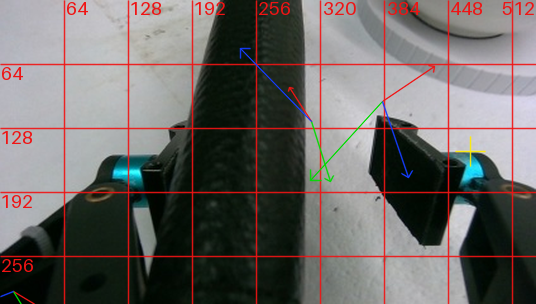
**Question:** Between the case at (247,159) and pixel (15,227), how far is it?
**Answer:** 12.7 cm

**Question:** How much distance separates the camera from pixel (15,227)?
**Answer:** 12.1 cm

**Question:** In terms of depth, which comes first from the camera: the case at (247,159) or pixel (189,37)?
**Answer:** the case at (247,159)

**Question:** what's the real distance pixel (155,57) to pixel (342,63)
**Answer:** 12.6 cm

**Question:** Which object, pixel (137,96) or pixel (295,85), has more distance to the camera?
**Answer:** pixel (137,96)

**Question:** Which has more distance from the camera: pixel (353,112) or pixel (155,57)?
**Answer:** pixel (155,57)

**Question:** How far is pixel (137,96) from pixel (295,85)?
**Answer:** 12.3 cm

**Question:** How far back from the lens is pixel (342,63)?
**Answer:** 18.4 cm

